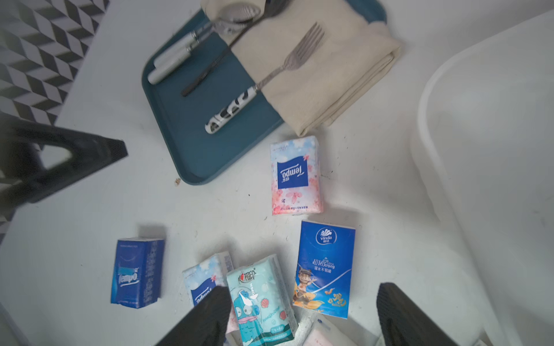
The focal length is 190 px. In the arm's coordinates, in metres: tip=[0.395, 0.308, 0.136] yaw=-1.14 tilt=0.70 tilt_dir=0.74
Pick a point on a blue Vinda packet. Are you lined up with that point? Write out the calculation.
Blue Vinda packet: at (325, 270)
Spot straight below the gripper: (317, 256)
Offset right in the picture: about 0.007 m
Offset up in the picture: about -0.011 m
Picture right, in the arm's axes = (cos(yaw), sin(yaw)) = (cos(-1.14), sin(-1.14)) = (0.418, -0.909)
Picture up, in the arm's axes = (-sin(yaw), cos(yaw)) = (0.909, 0.418)
Move = offset right * picture right + offset up * picture up = 0.007 * (0.418, -0.909) + (-0.011) * (0.909, 0.418) = (-0.007, -0.011) m
New position = tip + move = (0.395, 0.308) + (-0.007, -0.011) = (0.388, 0.297) m
Distance to move = sqrt((-0.007)^2 + (-0.011)^2) = 0.013 m
Lined up (within 0.02 m)? 0.013 < 0.02, so yes
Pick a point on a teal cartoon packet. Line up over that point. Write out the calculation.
Teal cartoon packet: at (258, 300)
Spot straight below the gripper: (317, 256)
Offset right in the picture: about -0.058 m
Offset up in the picture: about -0.040 m
Picture right, in the arm's axes = (cos(yaw), sin(yaw)) = (cos(-1.14), sin(-1.14)) = (0.418, -0.909)
Picture up, in the arm's axes = (-sin(yaw), cos(yaw)) = (0.909, 0.418)
Move = offset right * picture right + offset up * picture up = -0.058 * (0.418, -0.909) + (-0.040) * (0.909, 0.418) = (-0.061, 0.036) m
New position = tip + move = (0.395, 0.308) + (-0.061, 0.036) = (0.334, 0.344) m
Distance to move = sqrt((-0.061)^2 + 0.036^2) = 0.071 m
Already lined up (within 0.02 m)? 0.071 >= 0.02, so no
